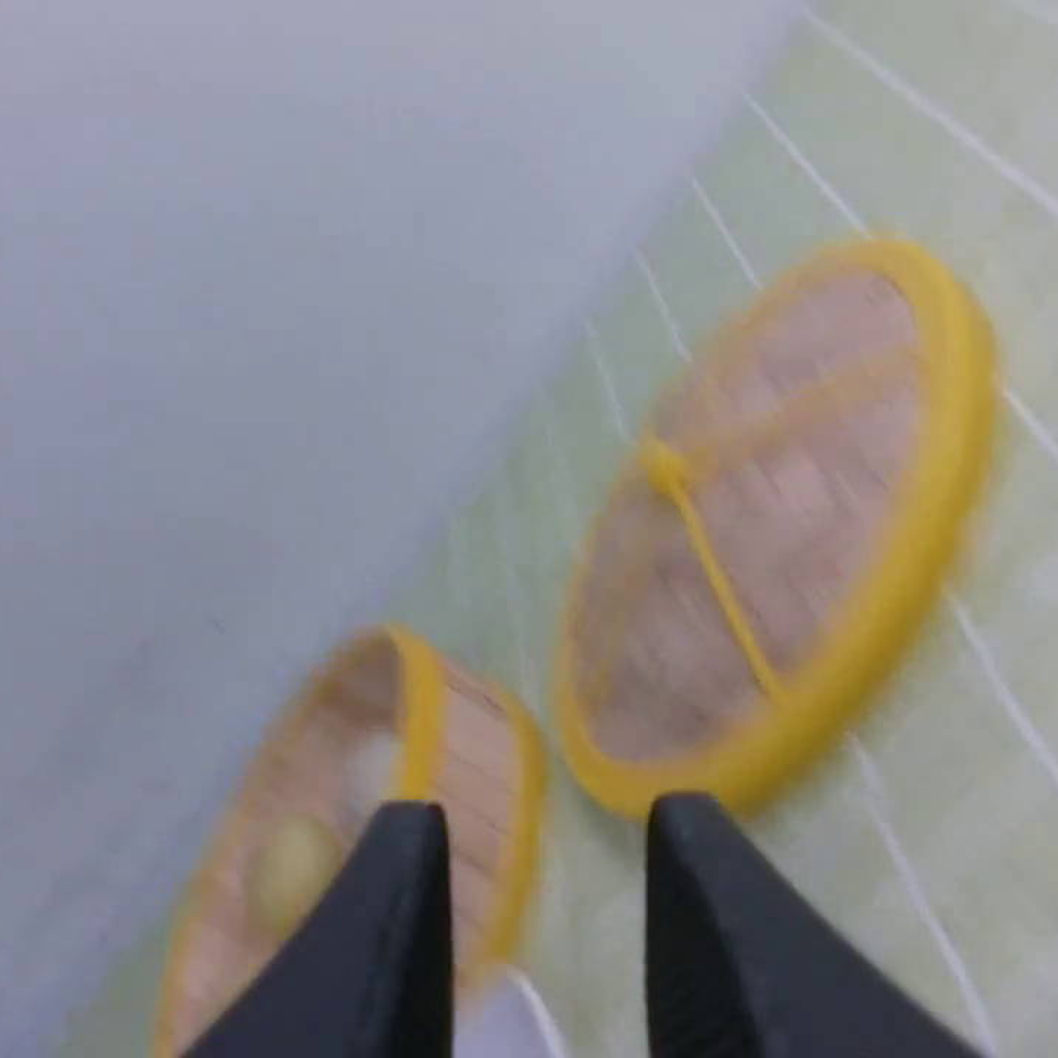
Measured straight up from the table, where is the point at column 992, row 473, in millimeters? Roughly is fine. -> Its height is 0 millimetres.
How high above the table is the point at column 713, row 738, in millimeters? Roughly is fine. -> It's 15 millimetres up.
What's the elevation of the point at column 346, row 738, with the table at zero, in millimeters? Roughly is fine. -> Its height is 40 millimetres.
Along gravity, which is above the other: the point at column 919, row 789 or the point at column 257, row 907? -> It's the point at column 257, row 907.
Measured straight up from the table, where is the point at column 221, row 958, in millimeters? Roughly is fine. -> It's 47 millimetres up.
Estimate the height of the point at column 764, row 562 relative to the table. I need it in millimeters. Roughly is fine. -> Its height is 26 millimetres.
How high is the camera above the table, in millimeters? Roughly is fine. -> The camera is at 246 millimetres.
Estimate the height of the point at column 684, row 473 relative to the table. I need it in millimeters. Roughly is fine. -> Its height is 39 millimetres.
